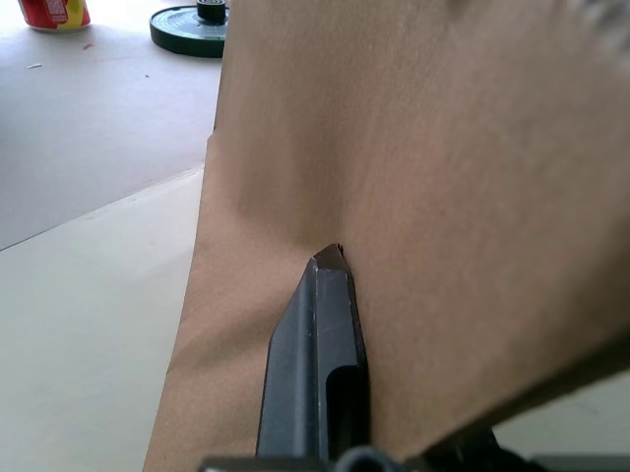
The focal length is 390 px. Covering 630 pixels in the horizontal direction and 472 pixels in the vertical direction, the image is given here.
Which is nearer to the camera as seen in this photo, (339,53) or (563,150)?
(563,150)

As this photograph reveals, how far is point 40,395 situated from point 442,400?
0.419 feet

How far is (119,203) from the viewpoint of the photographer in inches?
7.87

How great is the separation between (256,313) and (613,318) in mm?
92

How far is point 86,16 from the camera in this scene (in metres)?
0.376

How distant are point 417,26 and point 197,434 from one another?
108 millimetres

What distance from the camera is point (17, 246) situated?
17.4 cm

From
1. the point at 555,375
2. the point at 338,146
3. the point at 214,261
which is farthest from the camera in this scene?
the point at 214,261

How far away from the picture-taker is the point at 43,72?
299 mm

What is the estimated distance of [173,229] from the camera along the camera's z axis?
184 mm

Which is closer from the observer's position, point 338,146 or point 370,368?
point 370,368

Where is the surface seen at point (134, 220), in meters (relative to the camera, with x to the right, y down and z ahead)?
(-0.089, -0.010, 0.190)

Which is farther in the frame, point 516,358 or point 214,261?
point 214,261

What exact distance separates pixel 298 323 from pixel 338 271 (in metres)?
0.014

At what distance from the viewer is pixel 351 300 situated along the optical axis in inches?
2.87

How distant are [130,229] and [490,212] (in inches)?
6.68

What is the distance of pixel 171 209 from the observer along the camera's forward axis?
19.6cm

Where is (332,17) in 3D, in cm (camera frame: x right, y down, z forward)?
(0.4, -5.6, 9.6)

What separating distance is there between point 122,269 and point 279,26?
116 millimetres

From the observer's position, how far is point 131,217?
0.192m

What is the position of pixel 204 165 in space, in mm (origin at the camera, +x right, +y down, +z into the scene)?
(-65, -44, 228)

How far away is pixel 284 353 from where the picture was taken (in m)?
0.067

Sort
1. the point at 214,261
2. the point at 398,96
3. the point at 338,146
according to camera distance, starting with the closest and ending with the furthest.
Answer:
1. the point at 398,96
2. the point at 338,146
3. the point at 214,261
